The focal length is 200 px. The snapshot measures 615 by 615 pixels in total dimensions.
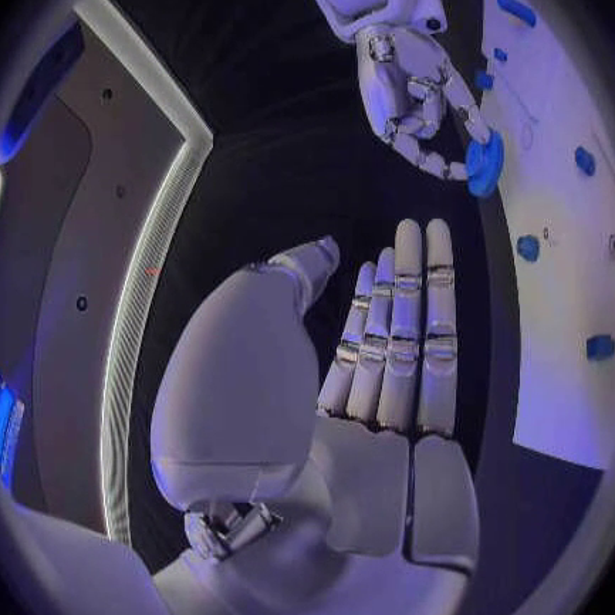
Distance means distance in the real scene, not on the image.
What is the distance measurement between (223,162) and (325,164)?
793 mm

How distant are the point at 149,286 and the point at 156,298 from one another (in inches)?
4.50

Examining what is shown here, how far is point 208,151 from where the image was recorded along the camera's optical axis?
3.977ft

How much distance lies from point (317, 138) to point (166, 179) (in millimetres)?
1095

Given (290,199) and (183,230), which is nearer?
(290,199)

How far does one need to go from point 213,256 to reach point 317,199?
1.808ft

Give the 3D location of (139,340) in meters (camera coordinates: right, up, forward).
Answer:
(-1.283, -0.204, 1.130)

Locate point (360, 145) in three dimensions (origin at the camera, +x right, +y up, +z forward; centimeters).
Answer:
(20.2, 49.6, 61.9)

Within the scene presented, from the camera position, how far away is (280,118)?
0.899 meters

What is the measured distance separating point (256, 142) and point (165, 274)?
0.923 m

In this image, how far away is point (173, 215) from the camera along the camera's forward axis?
1146mm

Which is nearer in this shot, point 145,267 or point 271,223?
point 271,223

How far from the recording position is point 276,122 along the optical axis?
908 mm

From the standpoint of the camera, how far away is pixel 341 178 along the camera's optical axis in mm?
625

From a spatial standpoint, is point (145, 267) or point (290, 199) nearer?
point (290, 199)

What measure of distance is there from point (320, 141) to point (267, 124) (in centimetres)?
47.2

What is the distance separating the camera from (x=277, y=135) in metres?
0.869

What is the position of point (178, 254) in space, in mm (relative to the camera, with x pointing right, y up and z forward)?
(-841, 273, 1065)

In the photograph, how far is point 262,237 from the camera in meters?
0.736

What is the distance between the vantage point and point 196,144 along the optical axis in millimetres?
1123

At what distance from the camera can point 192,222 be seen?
1056mm
